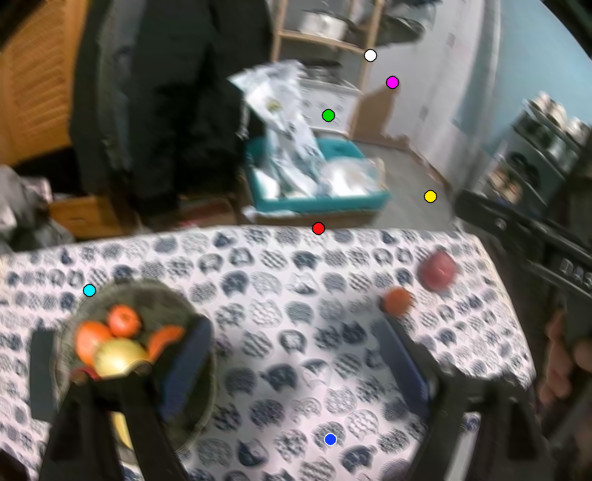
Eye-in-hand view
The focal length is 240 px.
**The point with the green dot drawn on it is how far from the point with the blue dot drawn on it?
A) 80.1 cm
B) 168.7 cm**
A

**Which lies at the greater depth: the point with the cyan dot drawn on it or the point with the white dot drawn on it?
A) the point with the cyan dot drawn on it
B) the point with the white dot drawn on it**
B

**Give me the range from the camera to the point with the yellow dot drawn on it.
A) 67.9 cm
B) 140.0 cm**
B

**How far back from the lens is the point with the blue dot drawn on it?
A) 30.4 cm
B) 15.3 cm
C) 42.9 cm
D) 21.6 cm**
D

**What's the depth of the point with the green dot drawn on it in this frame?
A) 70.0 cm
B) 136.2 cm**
A

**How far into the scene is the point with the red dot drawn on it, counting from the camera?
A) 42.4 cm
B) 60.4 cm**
B

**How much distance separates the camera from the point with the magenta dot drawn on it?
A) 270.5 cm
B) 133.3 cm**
B

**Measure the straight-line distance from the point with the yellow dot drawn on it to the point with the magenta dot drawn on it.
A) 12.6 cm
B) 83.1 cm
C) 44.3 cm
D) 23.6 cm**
B

